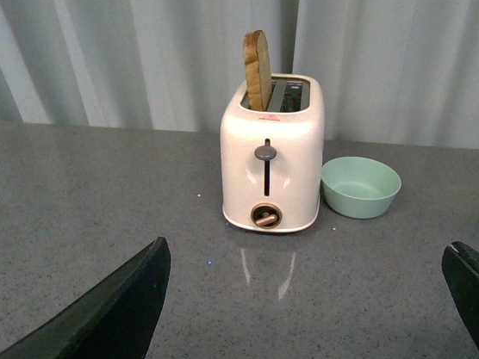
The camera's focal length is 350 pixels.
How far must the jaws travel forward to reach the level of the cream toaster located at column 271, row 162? 0.272 meters from the fingertips.
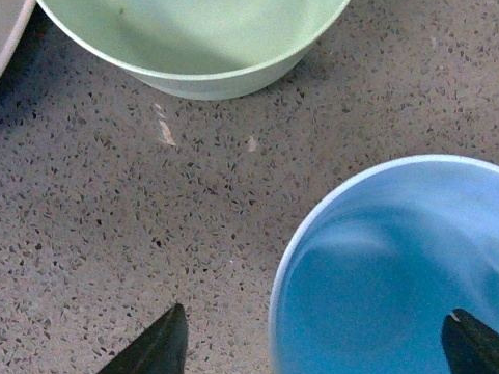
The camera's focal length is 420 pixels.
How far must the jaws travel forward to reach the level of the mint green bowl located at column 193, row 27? 0.121 meters from the fingertips.
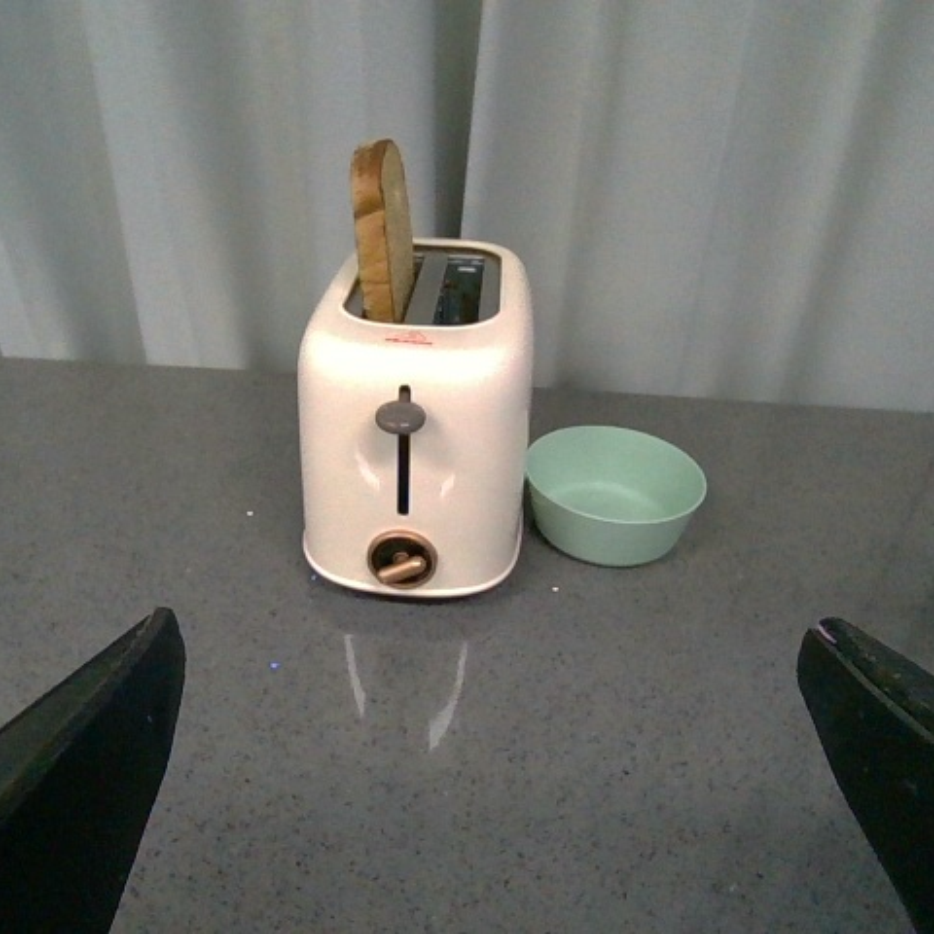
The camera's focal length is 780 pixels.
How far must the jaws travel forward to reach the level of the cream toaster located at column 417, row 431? 0.258 meters from the fingertips.
